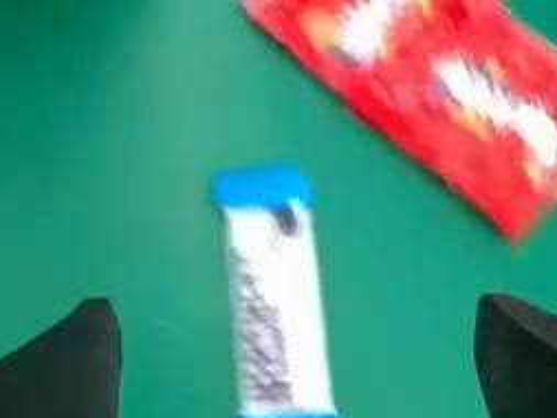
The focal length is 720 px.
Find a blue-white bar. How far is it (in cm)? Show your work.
Location: (269, 313)
Edge pixels: (234, 318), (321, 308)
Apparent size = sqrt((321 - 234)**2 + (318 - 308)**2) = 88 px
Real size ~ 3.1 cm
Depth = focal length * real size / apparent size = 720 * 3.1 / 88 = 25.4 cm
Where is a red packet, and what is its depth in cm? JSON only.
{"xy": [432, 45], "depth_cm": 27.1}
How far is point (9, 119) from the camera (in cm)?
25.4
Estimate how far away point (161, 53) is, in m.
0.27
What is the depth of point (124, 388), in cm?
23.9
